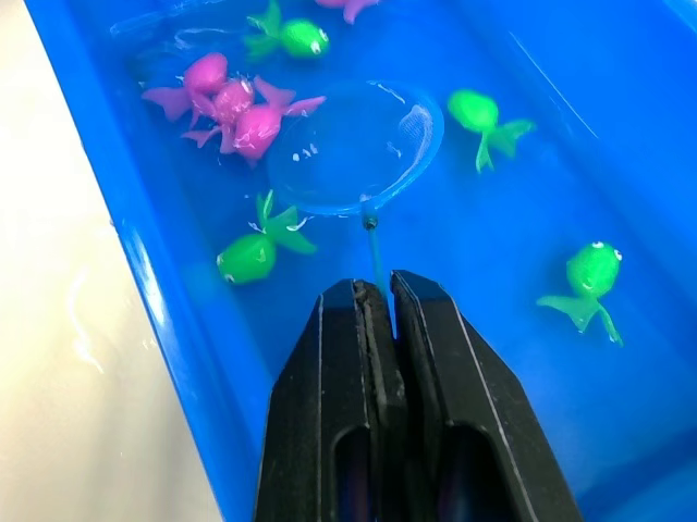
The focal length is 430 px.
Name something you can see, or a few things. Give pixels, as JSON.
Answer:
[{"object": "net", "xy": [355, 152]}]

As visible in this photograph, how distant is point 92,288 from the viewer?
180 millimetres

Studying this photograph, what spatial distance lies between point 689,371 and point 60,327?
24.6 cm

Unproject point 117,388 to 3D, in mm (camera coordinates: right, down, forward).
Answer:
(-92, 52, 168)

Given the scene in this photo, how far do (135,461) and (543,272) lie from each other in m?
0.172

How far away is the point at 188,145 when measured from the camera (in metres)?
0.182

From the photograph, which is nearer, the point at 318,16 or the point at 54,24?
the point at 54,24

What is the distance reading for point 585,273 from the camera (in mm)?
153

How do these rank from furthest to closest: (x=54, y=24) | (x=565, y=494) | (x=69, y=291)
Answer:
(x=69, y=291), (x=54, y=24), (x=565, y=494)

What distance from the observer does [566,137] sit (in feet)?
0.606

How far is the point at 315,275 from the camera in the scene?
0.524ft

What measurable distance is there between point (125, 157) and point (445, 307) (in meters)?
0.095

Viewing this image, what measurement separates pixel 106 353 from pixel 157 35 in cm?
14.8

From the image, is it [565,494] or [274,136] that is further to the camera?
[274,136]

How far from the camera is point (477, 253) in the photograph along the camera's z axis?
0.167 metres

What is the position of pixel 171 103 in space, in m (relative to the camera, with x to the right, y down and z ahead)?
(-0.079, -0.069, 0.187)

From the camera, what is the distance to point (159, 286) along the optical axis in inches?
4.08

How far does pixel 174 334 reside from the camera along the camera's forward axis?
3.94 inches
